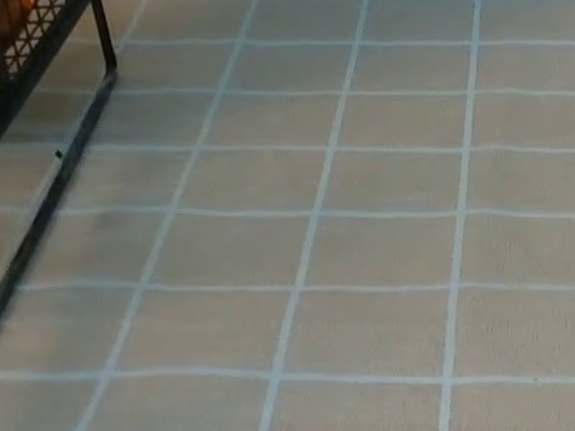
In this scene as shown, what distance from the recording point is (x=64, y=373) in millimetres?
395

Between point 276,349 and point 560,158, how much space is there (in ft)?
0.457

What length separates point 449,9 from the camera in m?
0.573

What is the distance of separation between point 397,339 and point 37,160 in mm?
174

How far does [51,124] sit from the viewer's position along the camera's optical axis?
0.516 m

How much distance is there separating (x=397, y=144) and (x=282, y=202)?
0.054 metres

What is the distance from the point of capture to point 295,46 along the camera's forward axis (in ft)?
1.830

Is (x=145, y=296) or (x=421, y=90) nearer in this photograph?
(x=145, y=296)

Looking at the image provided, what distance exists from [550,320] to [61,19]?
225mm

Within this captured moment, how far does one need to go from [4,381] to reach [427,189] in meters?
0.158

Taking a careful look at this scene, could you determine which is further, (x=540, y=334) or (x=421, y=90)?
(x=421, y=90)

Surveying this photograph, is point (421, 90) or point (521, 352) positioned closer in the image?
point (521, 352)

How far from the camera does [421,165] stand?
471 millimetres

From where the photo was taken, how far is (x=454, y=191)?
0.454 m

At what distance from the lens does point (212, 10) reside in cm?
59.1

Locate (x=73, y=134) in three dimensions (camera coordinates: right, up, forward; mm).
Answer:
(-81, 31, 509)

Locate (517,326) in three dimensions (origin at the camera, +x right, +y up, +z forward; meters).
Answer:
(0.070, -0.034, 0.390)

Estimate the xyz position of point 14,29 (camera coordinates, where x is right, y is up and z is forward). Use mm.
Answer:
(-97, 67, 479)

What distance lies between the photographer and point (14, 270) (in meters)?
0.440

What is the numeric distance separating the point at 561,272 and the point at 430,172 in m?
0.076

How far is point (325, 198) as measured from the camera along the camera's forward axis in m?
0.459
